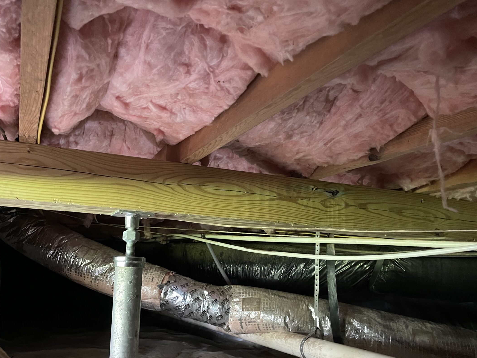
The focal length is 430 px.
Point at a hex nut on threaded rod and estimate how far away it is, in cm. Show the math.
Pixel: (131, 232)
Edge pixels: (129, 255), (132, 213)
Size in pixels = √((132 − 129)² + (255 − 213)²) = 42 px
Actual size ≈ 10.2 cm
Distance = focal length × actual size / size in pixels = 430 × 10.2 / 42 = 104.4 cm
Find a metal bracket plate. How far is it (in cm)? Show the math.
Pixel: (126, 212)
Edge pixels: (110, 214), (153, 214)
Size in pixels = 153 − 110 = 43 px
Actual size ≈ 9.8 cm
Distance = focal length × actual size / size in pixels = 430 × 9.8 / 43 = 98.0 cm
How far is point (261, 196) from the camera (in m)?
1.024
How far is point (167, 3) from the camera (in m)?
0.609
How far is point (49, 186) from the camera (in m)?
0.883
